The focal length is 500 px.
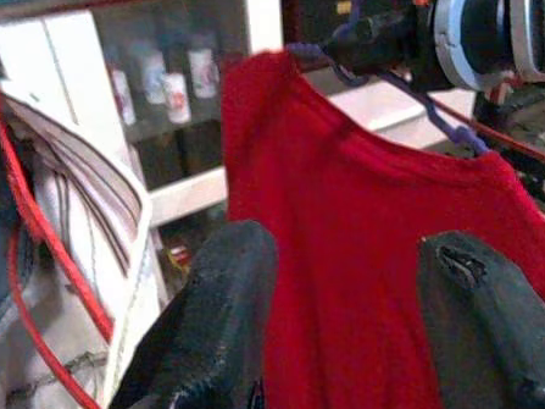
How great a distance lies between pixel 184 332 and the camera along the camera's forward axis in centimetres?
6.7

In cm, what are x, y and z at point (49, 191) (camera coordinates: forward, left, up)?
(24.4, 10.6, 0.6)

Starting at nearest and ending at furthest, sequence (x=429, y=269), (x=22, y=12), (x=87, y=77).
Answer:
(x=429, y=269), (x=22, y=12), (x=87, y=77)

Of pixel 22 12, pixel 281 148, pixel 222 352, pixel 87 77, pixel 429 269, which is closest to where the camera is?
pixel 222 352

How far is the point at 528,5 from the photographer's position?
23.5 centimetres

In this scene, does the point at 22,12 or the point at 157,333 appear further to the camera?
the point at 22,12

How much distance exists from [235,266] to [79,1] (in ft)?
0.695

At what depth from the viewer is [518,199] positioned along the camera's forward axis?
293 mm

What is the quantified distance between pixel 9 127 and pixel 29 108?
0.020 m

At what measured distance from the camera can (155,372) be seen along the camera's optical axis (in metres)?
0.064

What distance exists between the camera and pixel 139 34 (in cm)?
86.2

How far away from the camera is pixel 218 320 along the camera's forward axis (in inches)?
2.65

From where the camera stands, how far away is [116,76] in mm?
854

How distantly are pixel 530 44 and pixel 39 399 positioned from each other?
1.034 ft

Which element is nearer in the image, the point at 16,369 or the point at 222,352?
the point at 222,352

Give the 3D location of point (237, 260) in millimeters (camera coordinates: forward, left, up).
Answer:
(79, 5, -9)

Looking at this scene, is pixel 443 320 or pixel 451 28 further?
pixel 451 28

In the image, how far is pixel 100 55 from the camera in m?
0.733

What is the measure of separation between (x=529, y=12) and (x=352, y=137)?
0.162 m

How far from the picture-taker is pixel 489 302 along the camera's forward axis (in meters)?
0.068

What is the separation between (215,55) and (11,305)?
736 mm

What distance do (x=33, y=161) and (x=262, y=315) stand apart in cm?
20.0

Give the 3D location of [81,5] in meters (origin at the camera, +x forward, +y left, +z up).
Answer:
(0.243, 0.091, 0.095)
